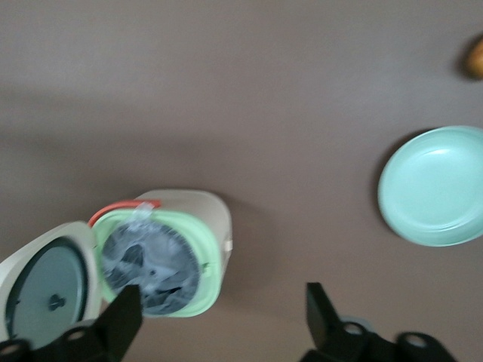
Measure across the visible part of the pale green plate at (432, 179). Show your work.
Physical span ≈ 19.3 cm
Edges: (430, 131), (430, 245)
Span in the image = 245 − 131 = 114 px
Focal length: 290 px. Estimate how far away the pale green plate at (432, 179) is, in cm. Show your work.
Distance from the camera = focal length × physical span / span in the image = 290 × 19.3 / 114 = 49.1 cm
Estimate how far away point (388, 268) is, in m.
0.530
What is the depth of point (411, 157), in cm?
47.5
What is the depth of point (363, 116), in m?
0.479
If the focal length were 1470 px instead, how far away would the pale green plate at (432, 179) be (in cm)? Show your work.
Distance from the camera = focal length × physical span / span in the image = 1470 × 19.3 / 114 = 248.9 cm
